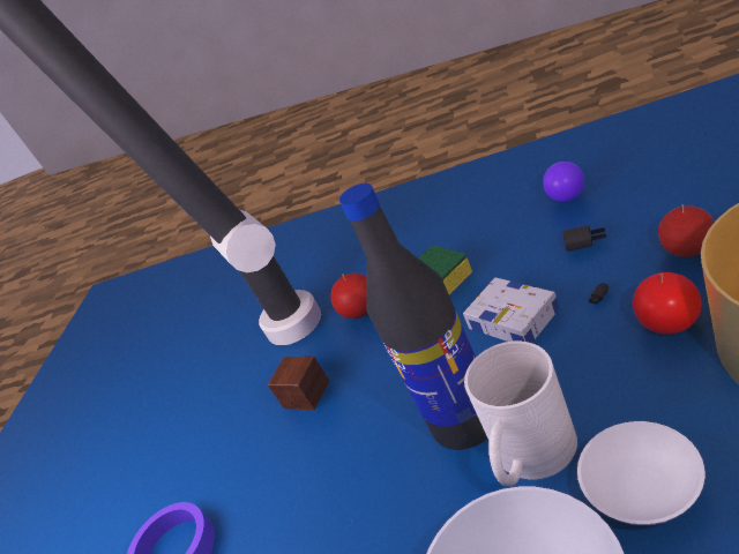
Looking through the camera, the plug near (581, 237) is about 33.2 inches away.
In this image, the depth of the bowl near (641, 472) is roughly 23.1 inches.
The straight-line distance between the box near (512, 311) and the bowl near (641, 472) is 9.6 inches.
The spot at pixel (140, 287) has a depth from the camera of 50.3 inches.
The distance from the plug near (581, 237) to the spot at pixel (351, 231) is 16.3 inches.
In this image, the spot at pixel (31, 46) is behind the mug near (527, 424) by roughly 3.8 inches.
